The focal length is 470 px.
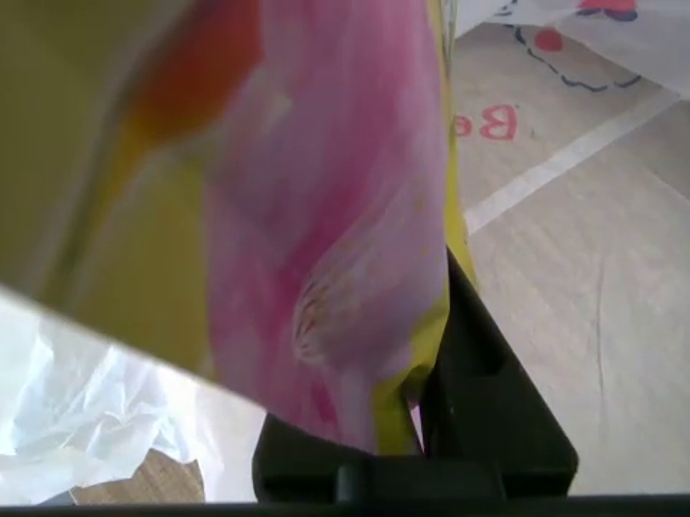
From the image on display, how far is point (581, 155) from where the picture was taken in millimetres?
202

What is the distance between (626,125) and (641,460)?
136mm

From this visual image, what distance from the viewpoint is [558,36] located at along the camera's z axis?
21.5cm

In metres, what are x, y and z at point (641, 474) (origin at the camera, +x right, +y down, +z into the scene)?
(0.103, 0.075, 0.163)

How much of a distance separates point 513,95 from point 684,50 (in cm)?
6.8

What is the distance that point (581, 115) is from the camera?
0.677 ft

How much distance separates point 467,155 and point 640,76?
0.289 feet

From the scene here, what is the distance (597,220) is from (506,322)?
0.193ft

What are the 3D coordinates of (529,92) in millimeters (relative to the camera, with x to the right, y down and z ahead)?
(82, -74, 209)

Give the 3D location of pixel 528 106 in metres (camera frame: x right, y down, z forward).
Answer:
(0.081, -0.067, 0.207)

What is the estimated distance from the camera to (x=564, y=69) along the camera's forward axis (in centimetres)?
21.2

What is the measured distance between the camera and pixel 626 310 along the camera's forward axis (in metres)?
0.184

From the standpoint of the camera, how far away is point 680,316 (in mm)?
180

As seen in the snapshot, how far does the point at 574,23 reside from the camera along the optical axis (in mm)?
209

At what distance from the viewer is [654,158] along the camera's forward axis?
200 millimetres

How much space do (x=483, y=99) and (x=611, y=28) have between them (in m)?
0.060

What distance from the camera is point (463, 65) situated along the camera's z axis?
0.211 meters

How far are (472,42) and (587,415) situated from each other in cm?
16.4
